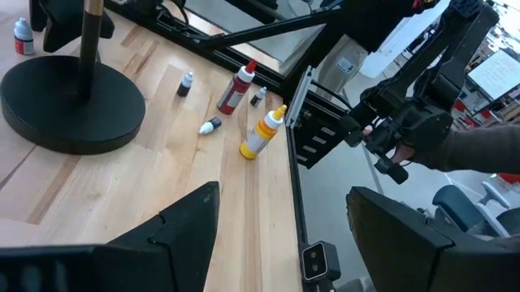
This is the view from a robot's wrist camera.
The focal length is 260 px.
A scanner reads this picture one horizontal line at a time, beginning with the bottom line. Which of the yellow bottle at (264, 130) or the red bottle at (239, 84) does it reach first?
Answer:
the yellow bottle
If you convert top-origin pixel y to y-up coordinates using y' = height - y, which has the smaller y', the red bottle at (239, 84) or the yellow bottle at (264, 130)?
Answer:
the yellow bottle
